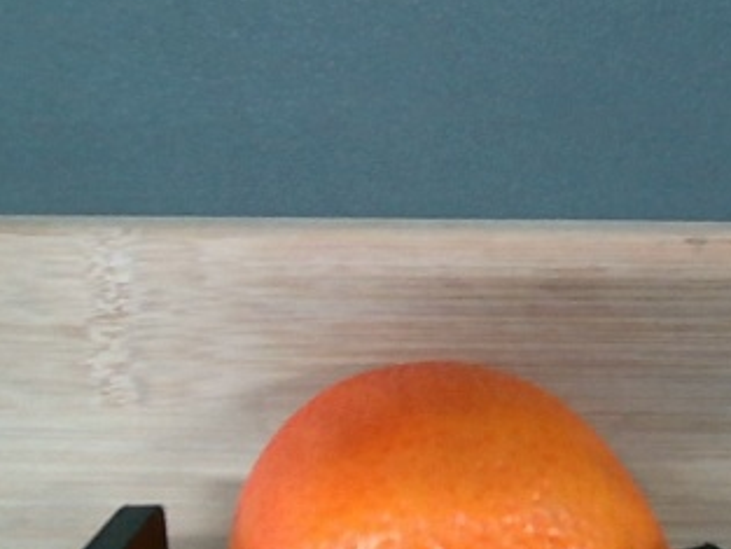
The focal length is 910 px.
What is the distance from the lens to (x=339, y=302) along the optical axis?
0.579 ft

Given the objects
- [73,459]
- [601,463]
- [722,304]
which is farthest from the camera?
[73,459]

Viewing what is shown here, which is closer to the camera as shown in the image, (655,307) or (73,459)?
(655,307)

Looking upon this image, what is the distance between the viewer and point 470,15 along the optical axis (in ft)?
0.57

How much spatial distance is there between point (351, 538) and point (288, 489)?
0.049 feet

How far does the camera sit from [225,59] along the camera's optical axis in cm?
18.3

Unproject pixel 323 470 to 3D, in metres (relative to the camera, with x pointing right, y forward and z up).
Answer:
(-0.006, 0.138, -0.029)

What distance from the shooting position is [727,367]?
168 mm

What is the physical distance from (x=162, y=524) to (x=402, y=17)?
0.334ft

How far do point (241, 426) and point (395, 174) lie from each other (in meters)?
0.06

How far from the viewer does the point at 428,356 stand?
0.577ft

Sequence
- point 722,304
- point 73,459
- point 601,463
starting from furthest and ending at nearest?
point 73,459
point 722,304
point 601,463

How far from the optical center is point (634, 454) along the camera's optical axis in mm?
174

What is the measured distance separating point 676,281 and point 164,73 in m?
0.11

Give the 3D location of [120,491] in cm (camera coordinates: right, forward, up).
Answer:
(-4.8, 18.9, -4.3)

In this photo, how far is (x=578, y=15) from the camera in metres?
0.17

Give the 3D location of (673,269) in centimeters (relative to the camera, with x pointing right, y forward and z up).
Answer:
(5.9, 16.7, 0.1)

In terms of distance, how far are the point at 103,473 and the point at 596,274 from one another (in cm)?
10.4

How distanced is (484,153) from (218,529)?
0.301 feet

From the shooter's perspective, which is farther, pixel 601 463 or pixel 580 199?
pixel 580 199

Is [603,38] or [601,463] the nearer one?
[601,463]

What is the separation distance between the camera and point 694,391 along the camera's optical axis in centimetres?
17.0

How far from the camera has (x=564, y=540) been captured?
128 mm
